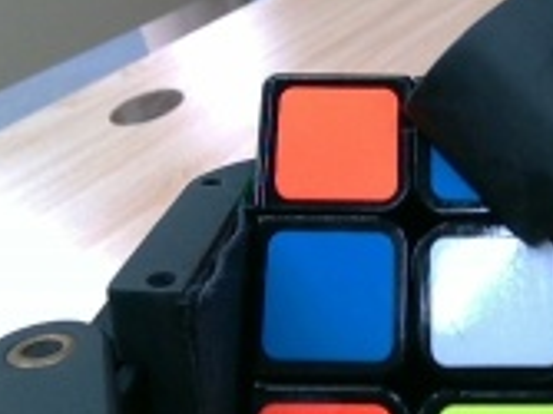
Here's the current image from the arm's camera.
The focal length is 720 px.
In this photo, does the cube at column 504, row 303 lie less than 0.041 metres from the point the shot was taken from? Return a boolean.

False

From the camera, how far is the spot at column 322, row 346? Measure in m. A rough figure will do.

It's 0.08 metres away.

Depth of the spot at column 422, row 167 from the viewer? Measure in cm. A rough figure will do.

Close to 9 centimetres.

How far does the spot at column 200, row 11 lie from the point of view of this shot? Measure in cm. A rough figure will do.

The depth is 193 centimetres.

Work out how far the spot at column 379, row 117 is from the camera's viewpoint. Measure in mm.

92 millimetres.

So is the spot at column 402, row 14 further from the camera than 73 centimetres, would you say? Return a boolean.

False

